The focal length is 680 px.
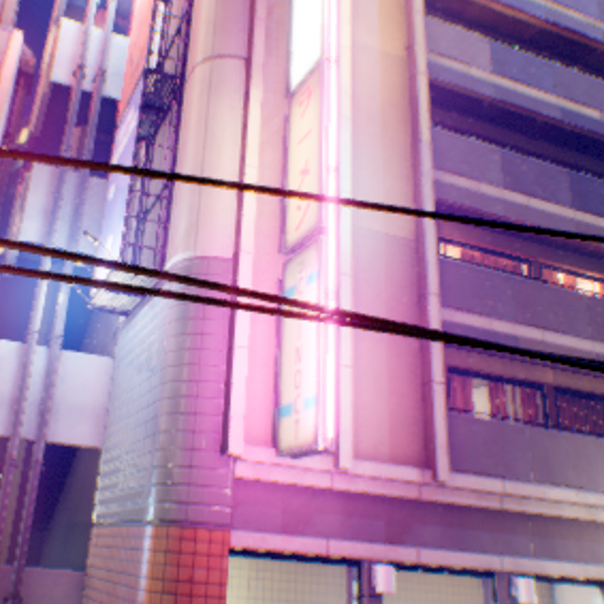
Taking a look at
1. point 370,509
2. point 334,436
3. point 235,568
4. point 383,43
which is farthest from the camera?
point 235,568

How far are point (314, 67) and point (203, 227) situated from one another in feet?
11.9

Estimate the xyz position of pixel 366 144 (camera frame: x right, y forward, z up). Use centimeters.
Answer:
(126, 1464, 337)

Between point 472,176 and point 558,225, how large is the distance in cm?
239

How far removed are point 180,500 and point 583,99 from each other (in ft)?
47.2

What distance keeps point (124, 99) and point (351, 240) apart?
6846mm

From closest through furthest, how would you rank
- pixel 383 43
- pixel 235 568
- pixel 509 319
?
pixel 509 319 → pixel 383 43 → pixel 235 568

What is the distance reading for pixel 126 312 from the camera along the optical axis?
1514 cm

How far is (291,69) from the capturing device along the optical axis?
13.7 meters

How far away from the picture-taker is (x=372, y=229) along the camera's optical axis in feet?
46.0

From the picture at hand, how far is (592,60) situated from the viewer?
21.0 m

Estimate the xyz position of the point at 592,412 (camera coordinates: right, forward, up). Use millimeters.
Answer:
(6689, 17472, -2571)

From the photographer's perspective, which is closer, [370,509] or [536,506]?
[370,509]

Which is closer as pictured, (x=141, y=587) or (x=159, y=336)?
(x=141, y=587)

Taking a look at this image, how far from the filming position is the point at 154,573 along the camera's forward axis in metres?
10.4

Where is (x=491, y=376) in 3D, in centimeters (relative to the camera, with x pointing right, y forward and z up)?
(409, 1610, -162)

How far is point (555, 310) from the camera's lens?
15.5 m

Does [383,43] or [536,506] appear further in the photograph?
[383,43]

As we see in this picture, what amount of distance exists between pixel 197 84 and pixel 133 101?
1.90 metres

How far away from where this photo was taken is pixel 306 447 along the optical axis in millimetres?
10291

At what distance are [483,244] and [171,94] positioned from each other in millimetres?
8160

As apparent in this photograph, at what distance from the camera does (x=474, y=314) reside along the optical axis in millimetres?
14357

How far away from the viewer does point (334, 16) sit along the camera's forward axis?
12783 mm
